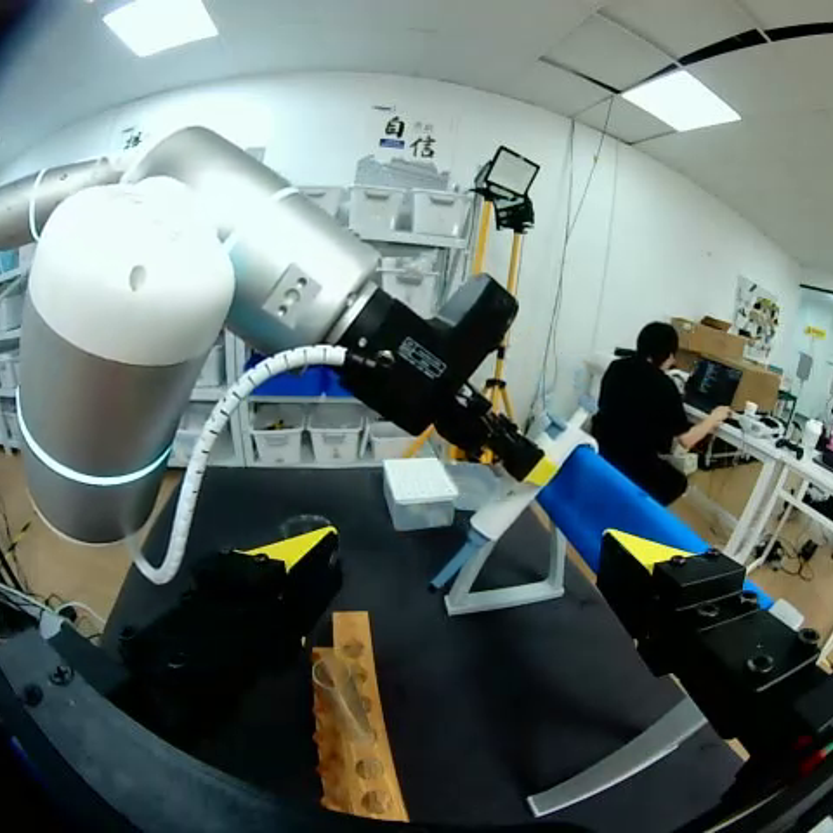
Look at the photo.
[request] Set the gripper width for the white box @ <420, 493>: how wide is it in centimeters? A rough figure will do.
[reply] Edge to edge, the white box @ <420, 493> spans 11 cm.
